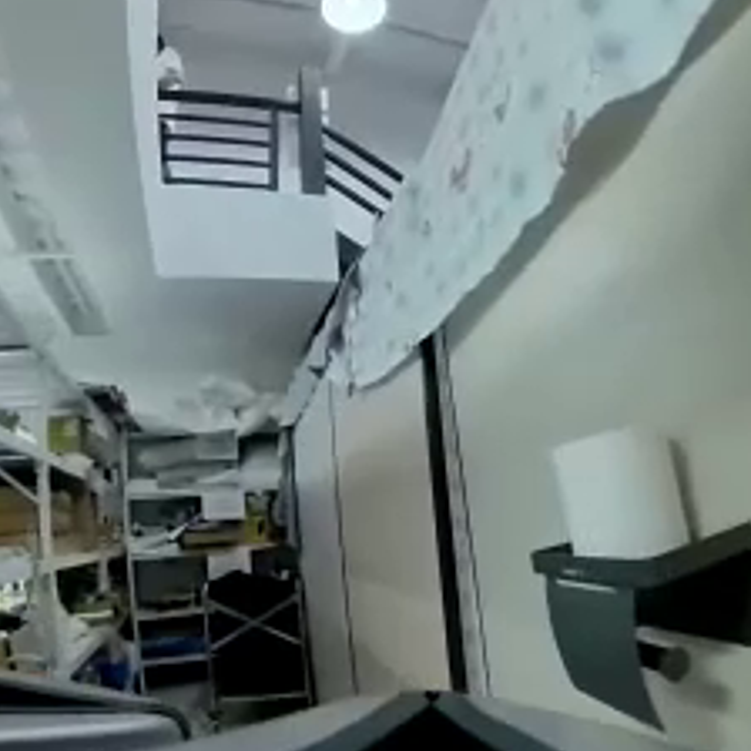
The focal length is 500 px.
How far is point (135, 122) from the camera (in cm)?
149.5
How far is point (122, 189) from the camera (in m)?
1.81
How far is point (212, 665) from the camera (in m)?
2.28
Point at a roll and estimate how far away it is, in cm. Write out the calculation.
Location: (621, 494)
Endpoints: (560, 508), (678, 483)
Span in the image = sqrt((678 - 560)^2 + (508 - 483)^2) = 121 px
Physical span: about 9.4 cm
Depth = focal length * physical span / span in the image = 500 * 9.4 / 121 = 38.8 cm
